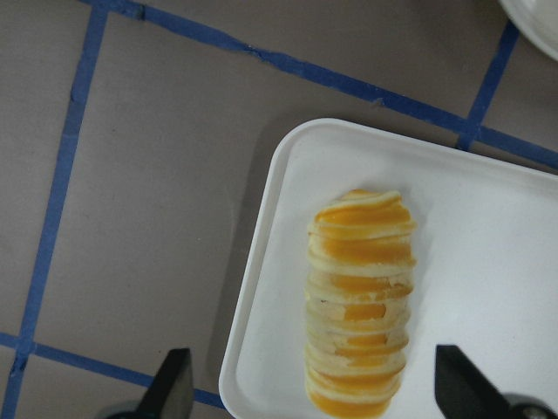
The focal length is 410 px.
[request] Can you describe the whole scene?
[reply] A white tray with rounded corners rests on a grey surface crossed by strips of blue tape, and a long, ridged item that looks like bread lies on it. Part of another white object shows in the top right corner. Two dark gripper fingers reach in from the bottom edge.
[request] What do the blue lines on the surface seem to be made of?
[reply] They seem to be made of adhesive tape.
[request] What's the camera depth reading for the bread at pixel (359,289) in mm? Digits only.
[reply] 229
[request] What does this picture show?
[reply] A bread-like item with orange-brown stripes sits on a white tray, on a grey surface marked with blue tape.
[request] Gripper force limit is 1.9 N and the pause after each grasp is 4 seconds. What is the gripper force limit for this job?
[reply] The gripper force limit is 1.9 N.
